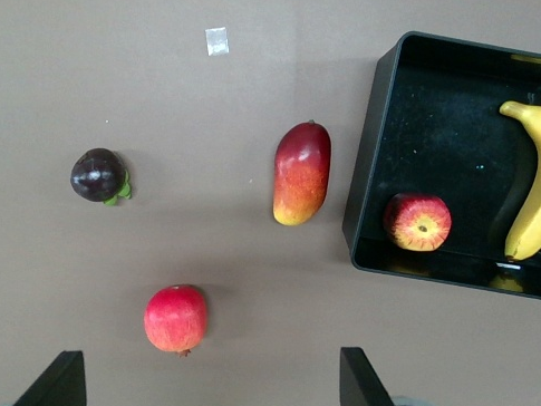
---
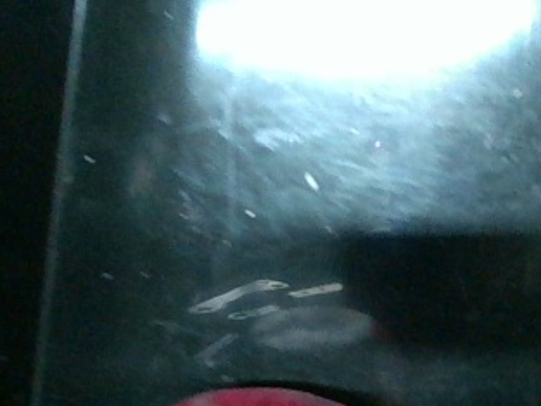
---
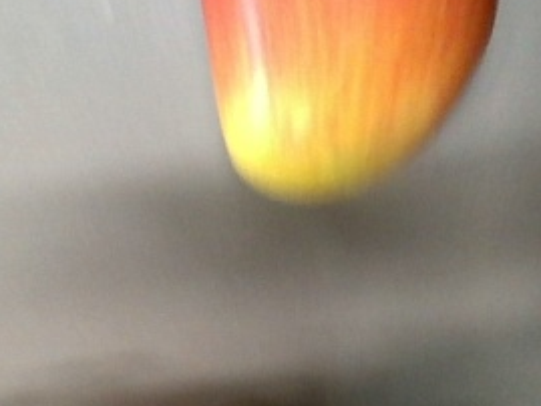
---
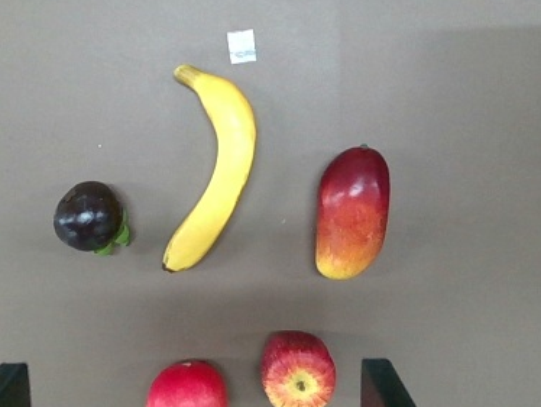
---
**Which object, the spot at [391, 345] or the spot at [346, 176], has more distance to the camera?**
spot at [391, 345]

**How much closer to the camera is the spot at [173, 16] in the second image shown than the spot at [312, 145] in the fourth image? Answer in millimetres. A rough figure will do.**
365

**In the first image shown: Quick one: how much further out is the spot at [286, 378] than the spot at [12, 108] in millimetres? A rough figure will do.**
91

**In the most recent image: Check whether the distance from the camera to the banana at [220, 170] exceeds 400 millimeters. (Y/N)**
Y

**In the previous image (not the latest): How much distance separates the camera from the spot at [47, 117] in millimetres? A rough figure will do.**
196

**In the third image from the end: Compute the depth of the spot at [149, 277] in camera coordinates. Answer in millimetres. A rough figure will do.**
176

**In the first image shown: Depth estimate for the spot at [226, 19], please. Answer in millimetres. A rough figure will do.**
493

